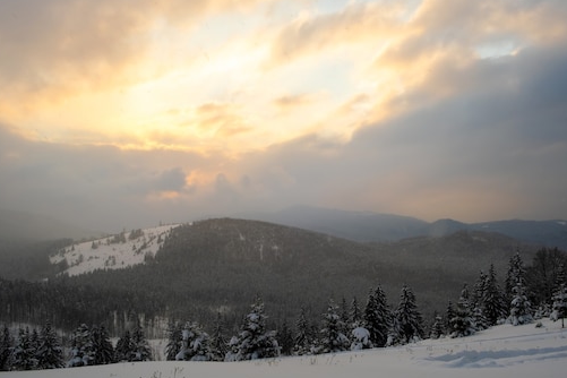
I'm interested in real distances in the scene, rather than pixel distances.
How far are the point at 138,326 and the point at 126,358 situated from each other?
482 cm

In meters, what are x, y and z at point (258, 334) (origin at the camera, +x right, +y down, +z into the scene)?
(-1.94, 11.46, 28.82)

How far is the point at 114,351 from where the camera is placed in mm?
49983

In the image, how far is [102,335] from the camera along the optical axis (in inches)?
1867

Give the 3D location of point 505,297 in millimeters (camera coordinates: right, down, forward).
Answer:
(34795, 16877, 56447)

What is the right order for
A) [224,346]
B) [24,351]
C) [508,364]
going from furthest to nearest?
[224,346] > [24,351] > [508,364]

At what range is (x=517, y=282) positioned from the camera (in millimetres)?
45459

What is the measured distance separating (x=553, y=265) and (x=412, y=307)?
30.9 meters

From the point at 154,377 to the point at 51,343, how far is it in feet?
140

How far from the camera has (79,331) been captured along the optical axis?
4313 centimetres

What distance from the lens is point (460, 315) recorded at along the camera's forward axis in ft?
135

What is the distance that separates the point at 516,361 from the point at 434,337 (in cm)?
4160

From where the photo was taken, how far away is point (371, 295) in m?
39.7

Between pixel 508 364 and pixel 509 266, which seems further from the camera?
pixel 509 266

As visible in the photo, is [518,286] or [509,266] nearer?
[518,286]

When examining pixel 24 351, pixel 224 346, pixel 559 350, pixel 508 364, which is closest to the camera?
pixel 508 364

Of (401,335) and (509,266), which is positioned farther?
(509,266)

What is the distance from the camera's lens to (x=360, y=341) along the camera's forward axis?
34694 mm

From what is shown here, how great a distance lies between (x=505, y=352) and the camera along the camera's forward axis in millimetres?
14385

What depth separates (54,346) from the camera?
4404cm

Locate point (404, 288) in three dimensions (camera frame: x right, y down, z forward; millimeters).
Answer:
(15388, 12515, 46021)

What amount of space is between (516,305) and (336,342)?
23.8m

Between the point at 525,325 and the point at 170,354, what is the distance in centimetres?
4638
